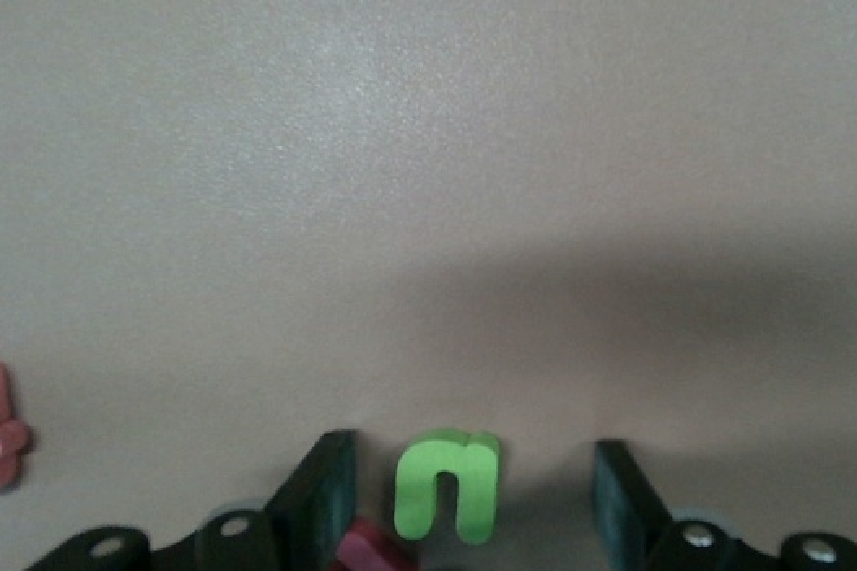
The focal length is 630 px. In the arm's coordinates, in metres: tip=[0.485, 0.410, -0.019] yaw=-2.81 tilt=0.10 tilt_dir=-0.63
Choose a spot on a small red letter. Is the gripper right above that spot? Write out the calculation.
Small red letter: at (371, 566)
Where the gripper would land: (478, 465)
Offset right in the picture ~ -0.023 m
Offset up in the picture ~ -0.017 m
Picture right, in the arm's axes = (cos(yaw), sin(yaw)) = (cos(-2.81), sin(-2.81)) = (-0.946, -0.326)
Picture up, in the arm's axes = (-sin(yaw), cos(yaw)) = (0.326, -0.946)
Move = offset right * picture right + offset up * picture up = -0.023 * (-0.946, -0.326) + (-0.017) * (0.326, -0.946) = (0.016, 0.024) m
Target = tip + move = (0.485, 0.410) + (0.016, 0.024) = (0.501, 0.434) m
Length of the move = sqrt(0.016**2 + 0.024**2) = 0.029 m
Lined up (within 0.02 m)? 0.029 >= 0.02, so no
